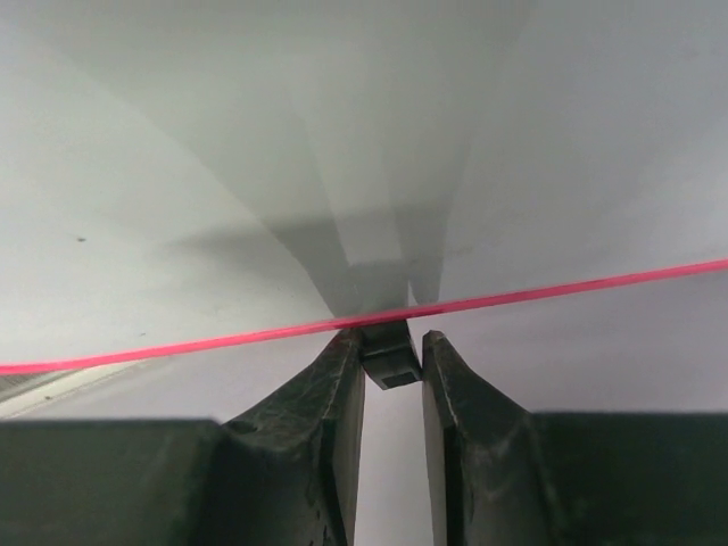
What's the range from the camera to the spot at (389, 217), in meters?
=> The camera is 0.140 meters from the spot at (389, 217).
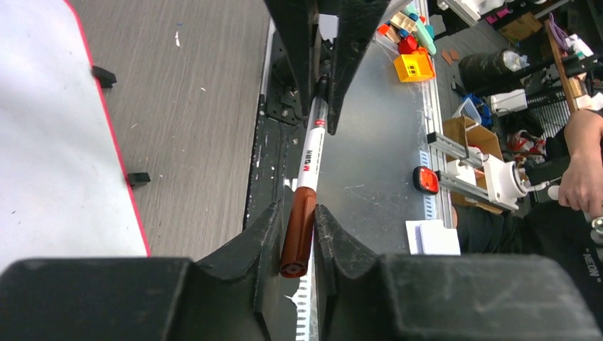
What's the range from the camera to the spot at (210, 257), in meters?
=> The camera is 0.082 meters from the spot at (210, 257).
